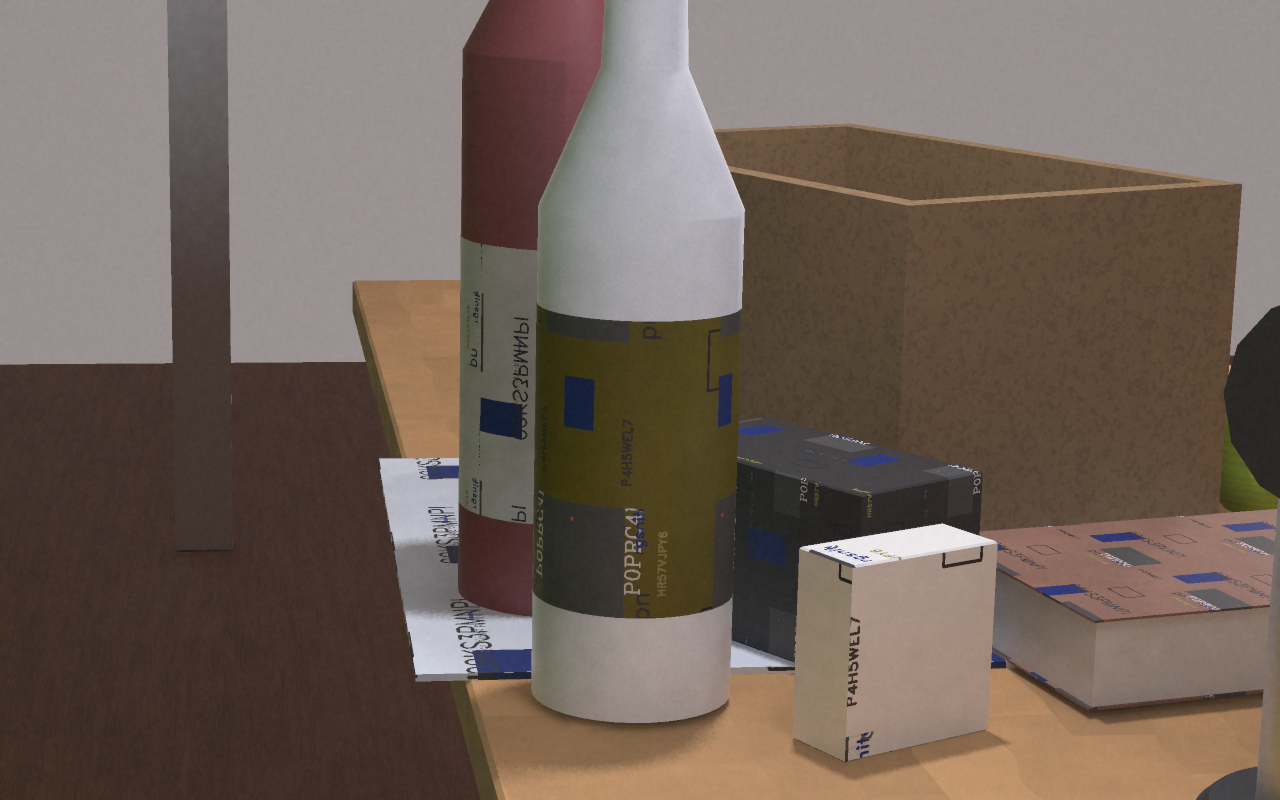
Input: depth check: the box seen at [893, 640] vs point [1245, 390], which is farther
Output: the box seen at [893, 640]
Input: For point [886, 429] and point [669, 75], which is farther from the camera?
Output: point [886, 429]
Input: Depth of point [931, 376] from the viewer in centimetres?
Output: 110.6cm
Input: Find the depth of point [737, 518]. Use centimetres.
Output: 102.4cm
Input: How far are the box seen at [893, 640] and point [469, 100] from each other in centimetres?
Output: 29.7cm
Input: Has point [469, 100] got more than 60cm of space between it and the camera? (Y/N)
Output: Y
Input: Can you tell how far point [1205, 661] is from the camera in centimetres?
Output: 97.4cm
